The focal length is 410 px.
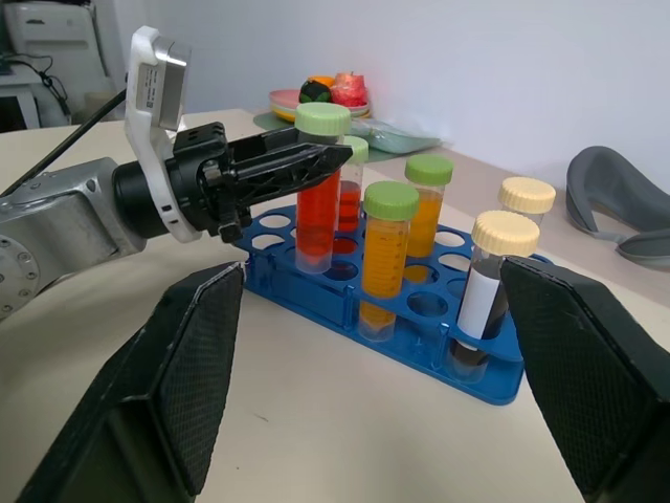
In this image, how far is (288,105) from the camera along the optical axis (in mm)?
752

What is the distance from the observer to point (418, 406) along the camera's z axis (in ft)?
0.863

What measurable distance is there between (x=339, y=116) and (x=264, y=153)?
0.177 ft

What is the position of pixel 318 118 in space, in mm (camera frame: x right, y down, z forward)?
(-6, -79, 245)

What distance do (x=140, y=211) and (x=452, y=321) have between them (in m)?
0.203

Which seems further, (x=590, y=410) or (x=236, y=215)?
(x=236, y=215)

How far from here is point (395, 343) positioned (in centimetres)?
29.5

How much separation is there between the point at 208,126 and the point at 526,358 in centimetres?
22.1

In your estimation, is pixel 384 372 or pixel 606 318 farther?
pixel 384 372

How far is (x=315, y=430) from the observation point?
243mm

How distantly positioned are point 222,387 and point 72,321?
11.05 inches

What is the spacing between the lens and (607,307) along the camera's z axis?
6.9 centimetres

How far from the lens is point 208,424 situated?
0.076 metres

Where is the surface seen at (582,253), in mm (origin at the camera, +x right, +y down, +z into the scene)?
(270, 0, 437)

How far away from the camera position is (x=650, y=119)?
488mm

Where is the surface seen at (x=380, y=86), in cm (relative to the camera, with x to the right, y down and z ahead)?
(9.8, -31.8, 78.7)

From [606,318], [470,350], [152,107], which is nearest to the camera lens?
[606,318]

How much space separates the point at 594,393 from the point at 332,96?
78.0cm

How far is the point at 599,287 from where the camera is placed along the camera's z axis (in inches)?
2.90

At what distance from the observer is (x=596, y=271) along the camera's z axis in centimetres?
40.8

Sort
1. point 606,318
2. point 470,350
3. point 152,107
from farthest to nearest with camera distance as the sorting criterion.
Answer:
point 470,350, point 152,107, point 606,318

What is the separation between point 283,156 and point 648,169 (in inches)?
19.61
